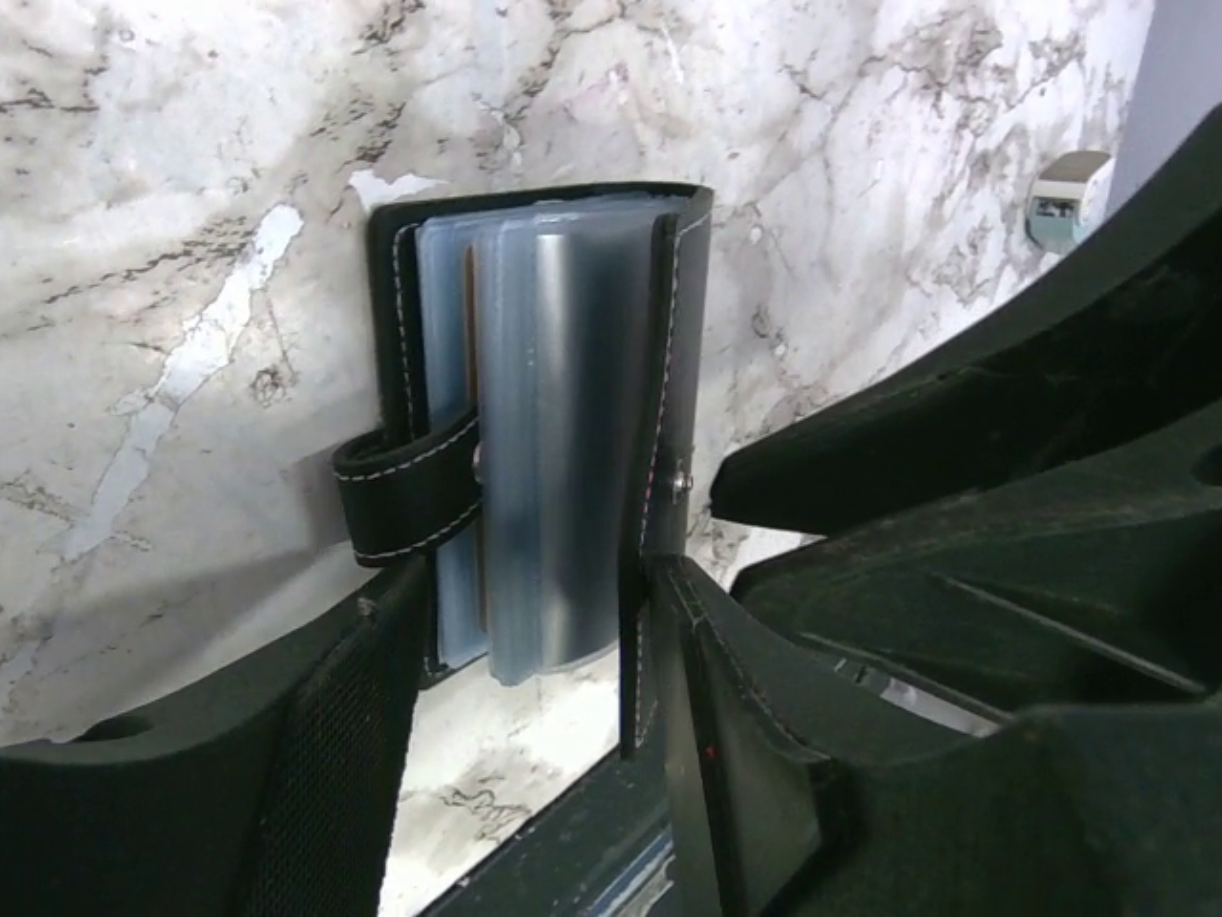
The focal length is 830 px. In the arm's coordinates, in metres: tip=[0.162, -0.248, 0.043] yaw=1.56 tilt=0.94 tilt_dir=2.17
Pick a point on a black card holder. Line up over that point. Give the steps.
Black card holder: at (405, 469)
Going straight down, the gripper lands at: (480, 546)
Offset right in the picture ≈ -0.013 m
Offset up in the picture ≈ 0.019 m
Picture right, in the arm's axes = (cos(yaw), sin(yaw)) = (cos(1.56), sin(1.56)) = (0.011, 1.000)
Picture up, in the arm's axes = (-sin(yaw), cos(yaw)) = (-1.000, 0.011)
Move = offset right * picture right + offset up * picture up = -0.013 * (0.011, 1.000) + 0.019 * (-1.000, 0.011) = (-0.019, -0.013) m
New position = tip + move = (0.162, -0.248) + (-0.019, -0.013) = (0.143, -0.261) m
Distance to move = sqrt((-0.019)^2 + (-0.013)^2) = 0.023 m
Lined up already (within 0.02 m)? 0.023 >= 0.02, so no
